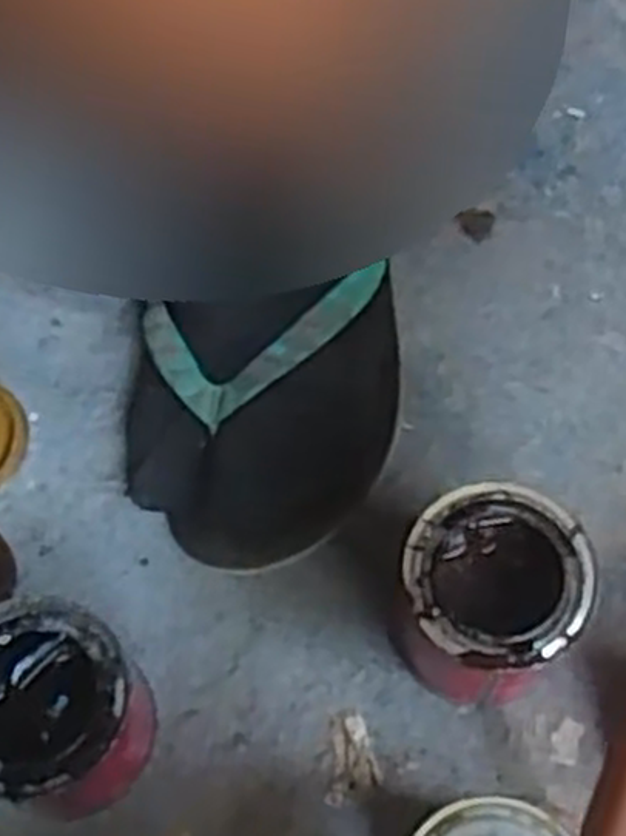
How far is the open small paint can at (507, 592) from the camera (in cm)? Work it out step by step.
Edge pixels: (496, 482), (496, 703)
Actual size ≈ 9.0 cm
Size in the image = 703 − 482 = 221 px
Focal length ≈ 1190 px
Depth = focal length × actual size ÷ size in the image = 1190 × 9.0 ÷ 221 = 48.5 cm
